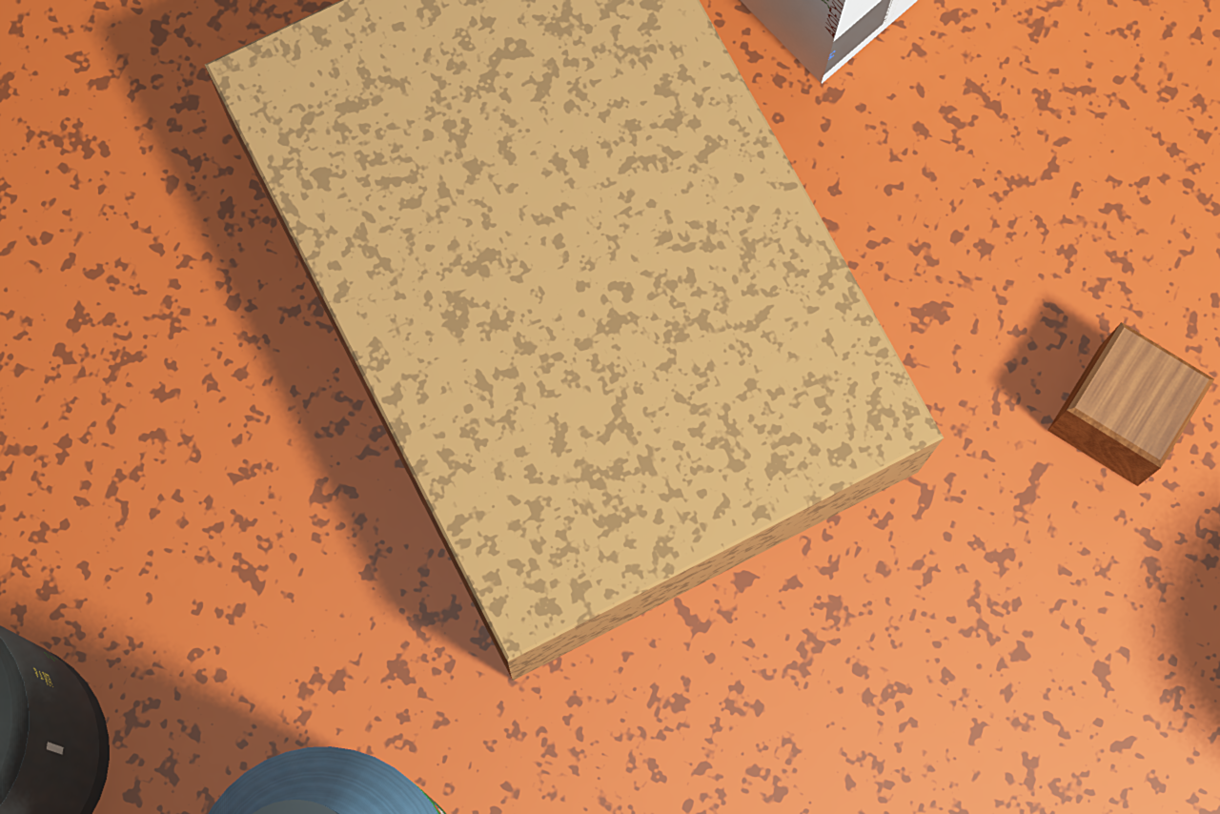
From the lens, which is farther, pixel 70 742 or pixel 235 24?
pixel 235 24

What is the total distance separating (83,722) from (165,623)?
0.158 ft

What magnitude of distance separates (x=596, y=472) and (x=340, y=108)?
0.406ft

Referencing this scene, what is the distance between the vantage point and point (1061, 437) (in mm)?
667

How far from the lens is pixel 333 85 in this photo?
2.090 ft

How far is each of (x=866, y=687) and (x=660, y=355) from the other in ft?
0.38

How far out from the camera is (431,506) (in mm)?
612

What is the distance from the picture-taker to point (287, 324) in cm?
67.3

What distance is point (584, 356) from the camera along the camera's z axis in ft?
2.04

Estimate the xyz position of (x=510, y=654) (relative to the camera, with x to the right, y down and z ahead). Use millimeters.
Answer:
(-26, 65, 603)

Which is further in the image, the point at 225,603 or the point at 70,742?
the point at 225,603

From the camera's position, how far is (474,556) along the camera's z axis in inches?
23.97

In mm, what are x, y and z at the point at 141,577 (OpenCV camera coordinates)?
(-133, 48, 657)

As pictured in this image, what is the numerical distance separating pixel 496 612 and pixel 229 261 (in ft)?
0.48

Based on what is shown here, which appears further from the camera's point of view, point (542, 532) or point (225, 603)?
point (225, 603)

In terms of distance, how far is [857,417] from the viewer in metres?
0.62

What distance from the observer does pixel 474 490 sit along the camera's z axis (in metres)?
0.61
